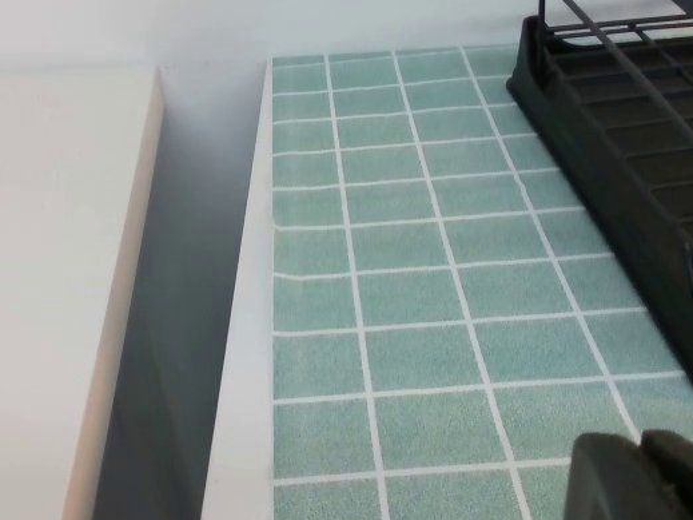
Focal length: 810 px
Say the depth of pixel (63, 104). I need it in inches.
22.1
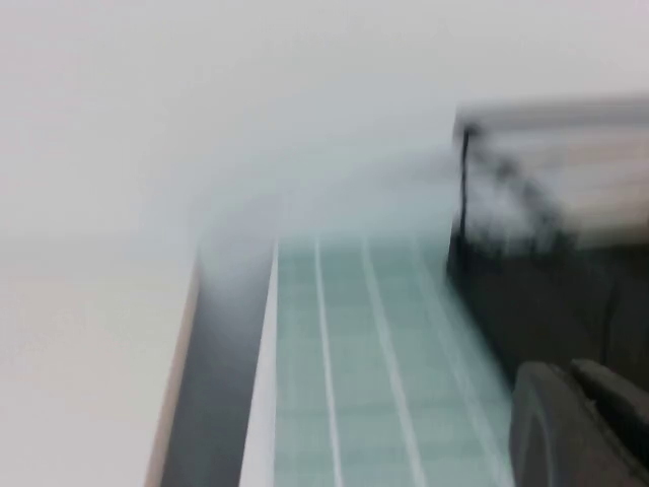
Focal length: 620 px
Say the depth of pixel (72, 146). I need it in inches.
22.9
